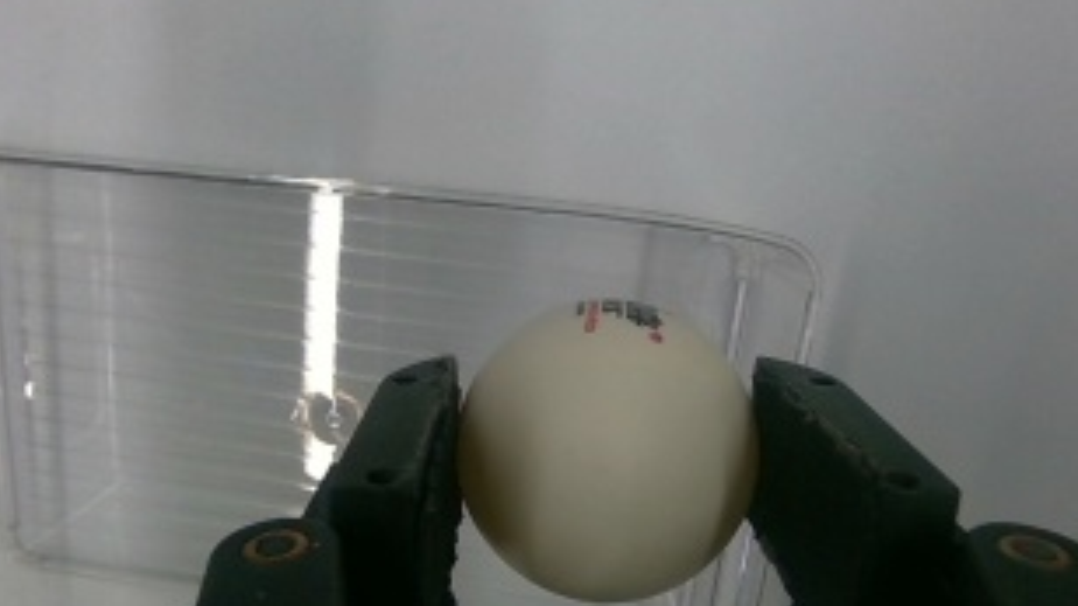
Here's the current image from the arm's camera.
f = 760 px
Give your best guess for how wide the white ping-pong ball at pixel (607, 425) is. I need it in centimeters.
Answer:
around 3 centimeters
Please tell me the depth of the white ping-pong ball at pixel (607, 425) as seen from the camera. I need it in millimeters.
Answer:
around 75 millimeters
